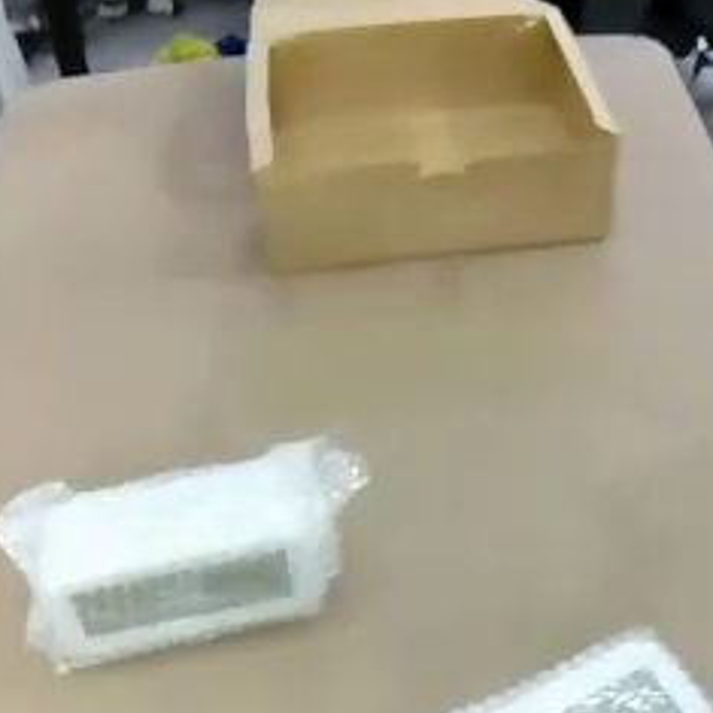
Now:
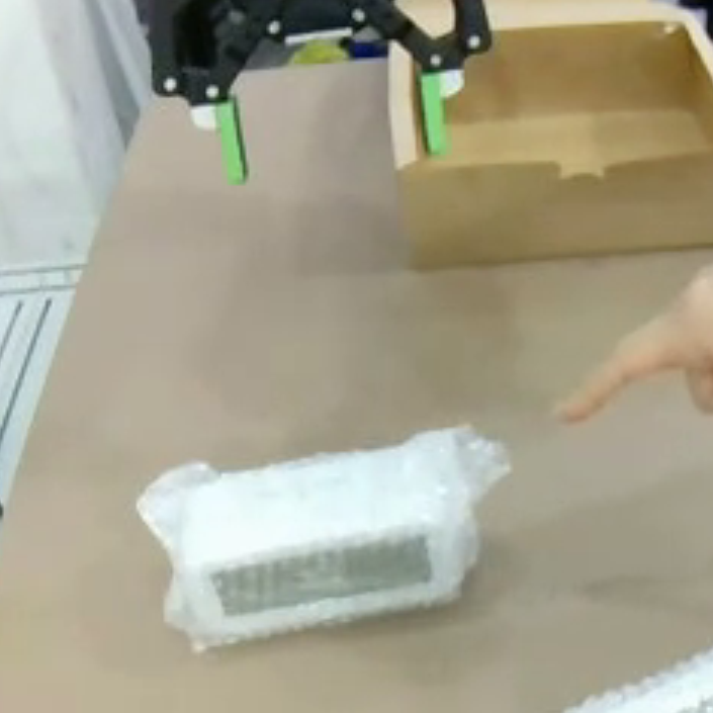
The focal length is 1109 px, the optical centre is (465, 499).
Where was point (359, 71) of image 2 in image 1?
[225, 69]
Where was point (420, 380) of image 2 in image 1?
[279, 388]
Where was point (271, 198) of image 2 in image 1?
[132, 202]
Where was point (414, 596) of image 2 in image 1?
[275, 611]
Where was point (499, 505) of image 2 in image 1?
[359, 516]
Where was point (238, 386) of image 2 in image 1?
[97, 399]
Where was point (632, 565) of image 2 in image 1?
[495, 571]
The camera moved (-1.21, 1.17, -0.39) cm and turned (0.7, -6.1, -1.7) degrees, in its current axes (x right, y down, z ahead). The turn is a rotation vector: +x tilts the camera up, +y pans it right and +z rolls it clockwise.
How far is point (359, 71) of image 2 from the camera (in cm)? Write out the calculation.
Match in image 1: (225, 69)
Lens distortion: too large to triangulate
Estimated depth: about 94.8 cm
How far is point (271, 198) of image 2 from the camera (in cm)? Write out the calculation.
Match in image 1: (132, 202)
Lens distortion: too large to triangulate
Estimated depth: about 83.0 cm
